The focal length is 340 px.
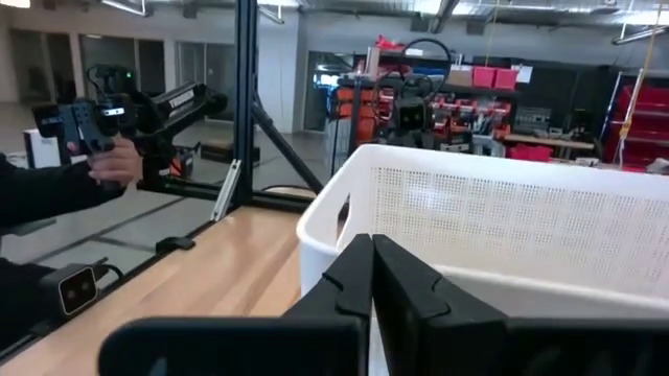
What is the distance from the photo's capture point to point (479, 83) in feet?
6.68

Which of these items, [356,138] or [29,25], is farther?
[29,25]

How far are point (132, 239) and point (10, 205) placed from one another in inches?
76.44

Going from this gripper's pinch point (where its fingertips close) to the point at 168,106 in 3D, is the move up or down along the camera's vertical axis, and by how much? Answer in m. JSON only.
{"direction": "up", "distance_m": 0.219}

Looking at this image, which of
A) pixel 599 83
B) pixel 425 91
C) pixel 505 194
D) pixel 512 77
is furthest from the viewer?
pixel 599 83

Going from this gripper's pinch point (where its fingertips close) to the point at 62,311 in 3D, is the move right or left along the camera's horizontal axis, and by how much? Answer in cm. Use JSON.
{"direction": "left", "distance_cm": 31.2}

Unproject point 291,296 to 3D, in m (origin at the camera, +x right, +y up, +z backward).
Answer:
(-0.061, -0.143, -0.456)

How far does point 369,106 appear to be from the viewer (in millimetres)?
2492

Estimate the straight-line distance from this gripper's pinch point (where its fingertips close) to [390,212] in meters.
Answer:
0.29

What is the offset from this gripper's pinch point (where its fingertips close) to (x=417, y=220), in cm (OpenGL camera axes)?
(8.4, -1.7, -28.2)

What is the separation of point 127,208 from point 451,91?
2695mm

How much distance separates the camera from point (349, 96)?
264.4cm

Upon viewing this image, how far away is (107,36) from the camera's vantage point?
4.35 metres

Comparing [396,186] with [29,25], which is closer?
[396,186]

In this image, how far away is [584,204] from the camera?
14.10 inches

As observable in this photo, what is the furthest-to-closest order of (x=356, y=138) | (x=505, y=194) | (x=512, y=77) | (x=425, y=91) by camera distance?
(x=356, y=138) → (x=512, y=77) → (x=425, y=91) → (x=505, y=194)

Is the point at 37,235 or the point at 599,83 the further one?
the point at 599,83

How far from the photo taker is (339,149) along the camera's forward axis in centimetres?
275.9

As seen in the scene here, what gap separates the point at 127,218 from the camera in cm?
262.1

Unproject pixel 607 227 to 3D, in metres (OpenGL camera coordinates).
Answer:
(0.290, -0.040, -0.357)

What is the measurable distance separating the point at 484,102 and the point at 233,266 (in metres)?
2.00

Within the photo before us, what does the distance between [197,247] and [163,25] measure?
15.701 ft

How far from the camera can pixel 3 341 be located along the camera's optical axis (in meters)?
0.35

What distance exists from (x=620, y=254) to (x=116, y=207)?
328.7 cm

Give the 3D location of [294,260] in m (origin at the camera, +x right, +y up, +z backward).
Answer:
(-0.068, -0.116, -0.553)

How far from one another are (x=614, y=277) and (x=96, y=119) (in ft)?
2.44

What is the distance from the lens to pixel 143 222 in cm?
257.4
